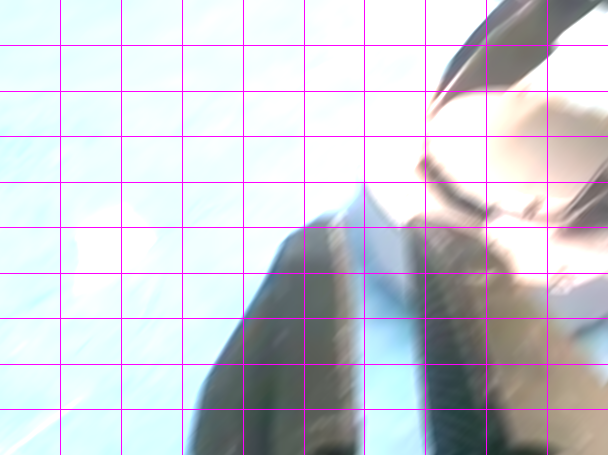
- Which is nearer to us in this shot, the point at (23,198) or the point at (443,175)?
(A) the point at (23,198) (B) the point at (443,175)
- (B) the point at (443,175)
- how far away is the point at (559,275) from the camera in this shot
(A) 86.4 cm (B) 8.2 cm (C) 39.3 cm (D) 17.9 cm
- (D) 17.9 cm
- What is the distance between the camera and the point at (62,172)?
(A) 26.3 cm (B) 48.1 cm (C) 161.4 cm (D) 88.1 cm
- (A) 26.3 cm
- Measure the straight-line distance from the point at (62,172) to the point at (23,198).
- 1.9 cm
